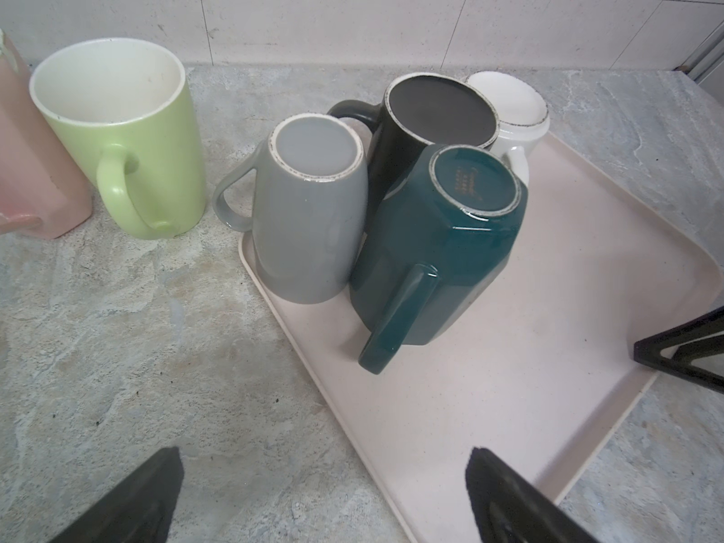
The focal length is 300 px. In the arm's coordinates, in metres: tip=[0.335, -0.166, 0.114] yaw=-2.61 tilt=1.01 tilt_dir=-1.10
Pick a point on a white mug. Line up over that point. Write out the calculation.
White mug: at (520, 104)
Where the gripper would land: (303, 476)
Error right in the picture ≈ 0.163 m
Error up in the picture ≈ 0.238 m
Picture right, in the arm's axes = (cos(yaw), sin(yaw)) = (cos(-2.61), sin(-2.61)) = (-0.862, -0.507)
Picture up, in the arm's axes = (-sin(yaw), cos(yaw)) = (0.507, -0.862)
Move = error right × picture right + error up × picture up = 0.163 × (-0.862, -0.507) + 0.238 × (0.507, -0.862) = (-0.020, -0.288) m
Target = tip + move = (0.335, -0.166) + (-0.020, -0.288) = (0.315, -0.454) m
Length of the move = √((-0.020)² + (-0.288)²) = 0.289 m
Lined up to begin with (within 0.02 m)? 0.289 ≥ 0.02, so no
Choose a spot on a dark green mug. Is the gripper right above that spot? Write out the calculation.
Dark green mug: at (451, 211)
Where the gripper would land: (303, 476)
Error right in the picture ≈ 0.061 m
Error up in the picture ≈ 0.096 m
Picture right, in the arm's axes = (cos(yaw), sin(yaw)) = (cos(-2.61), sin(-2.61)) = (-0.862, -0.507)
Picture up, in the arm's axes = (-sin(yaw), cos(yaw)) = (0.507, -0.862)
Move = error right × picture right + error up × picture up = 0.061 × (-0.862, -0.507) + 0.096 × (0.507, -0.862) = (-0.004, -0.114) m
Target = tip + move = (0.335, -0.166) + (-0.004, -0.114) = (0.331, -0.280) m
Length of the move = √((-0.004)² + (-0.114)²) = 0.114 m
Lined up (within 0.02 m)? 0.114 ≥ 0.02, so no
